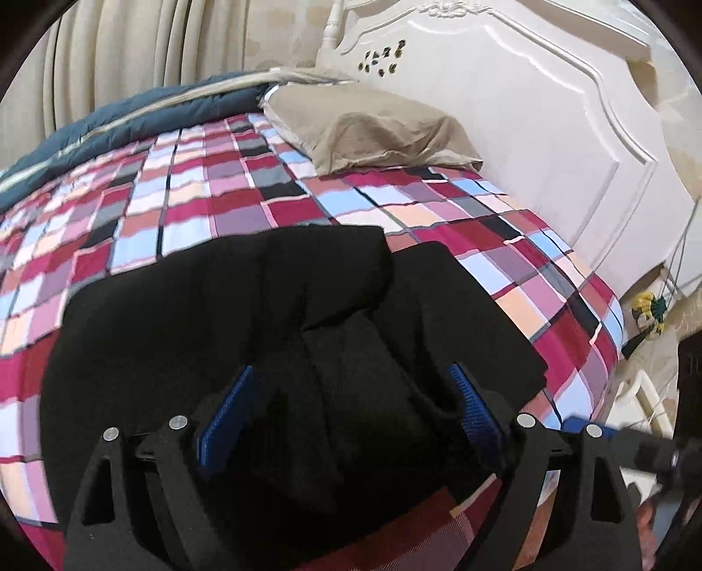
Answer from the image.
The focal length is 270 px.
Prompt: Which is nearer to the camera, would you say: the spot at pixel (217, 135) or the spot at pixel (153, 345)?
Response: the spot at pixel (153, 345)

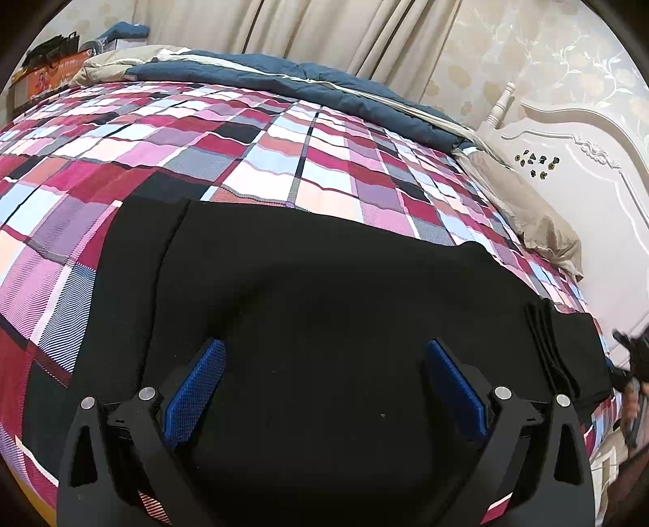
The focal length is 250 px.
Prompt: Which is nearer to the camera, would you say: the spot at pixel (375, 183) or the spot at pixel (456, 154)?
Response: the spot at pixel (375, 183)

